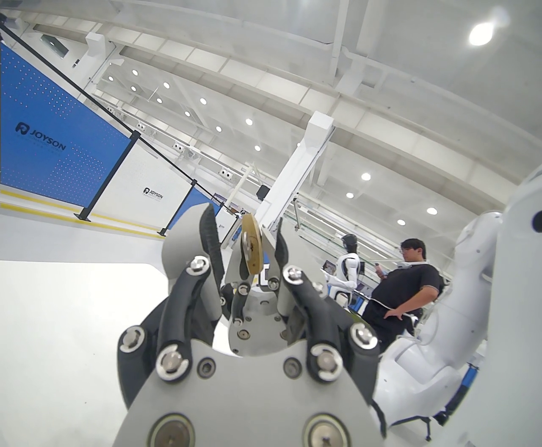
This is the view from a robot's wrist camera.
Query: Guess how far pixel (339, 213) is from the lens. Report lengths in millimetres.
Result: 6279 millimetres
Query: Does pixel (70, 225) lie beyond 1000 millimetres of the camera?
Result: Yes
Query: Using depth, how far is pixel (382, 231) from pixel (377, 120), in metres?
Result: 3.652 metres
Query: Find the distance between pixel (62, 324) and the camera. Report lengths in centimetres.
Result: 31.8 centimetres
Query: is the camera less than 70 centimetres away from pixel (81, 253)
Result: No
